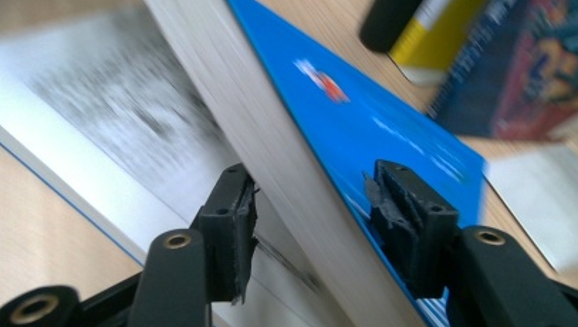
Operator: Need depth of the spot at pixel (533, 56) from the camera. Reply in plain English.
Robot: The spot at pixel (533, 56) sits 21.0 cm from the camera.
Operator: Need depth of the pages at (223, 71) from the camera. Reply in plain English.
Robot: The pages at (223, 71) sits 9.0 cm from the camera.
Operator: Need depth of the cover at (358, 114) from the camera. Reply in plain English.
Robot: The cover at (358, 114) sits 17.0 cm from the camera.
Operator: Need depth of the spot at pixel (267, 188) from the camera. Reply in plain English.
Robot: The spot at pixel (267, 188) sits 8.8 cm from the camera.
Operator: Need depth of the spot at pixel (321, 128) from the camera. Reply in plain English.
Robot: The spot at pixel (321, 128) sits 14.1 cm from the camera.
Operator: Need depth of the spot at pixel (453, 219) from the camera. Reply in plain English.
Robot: The spot at pixel (453, 219) sits 7.0 cm from the camera.
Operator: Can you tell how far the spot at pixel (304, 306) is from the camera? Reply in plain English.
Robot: Measured from the camera, the spot at pixel (304, 306) is 12.7 cm away.
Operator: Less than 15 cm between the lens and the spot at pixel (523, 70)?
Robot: no
